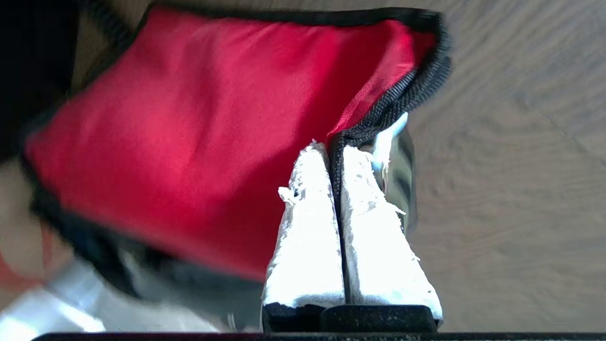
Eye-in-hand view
the spot at [544, 172] depth	271mm
the spot at [289, 11] z-depth	275mm
depth diff the spot at [17, 102] - the spot at [421, 145]	48mm
depth reading for the spot at [582, 167]	258mm
Euclidean the spot at [421, 145]–the spot at [582, 167]	128mm
camera depth of the spot at [548, 192]	279mm
camera depth of the spot at [471, 196]	308mm
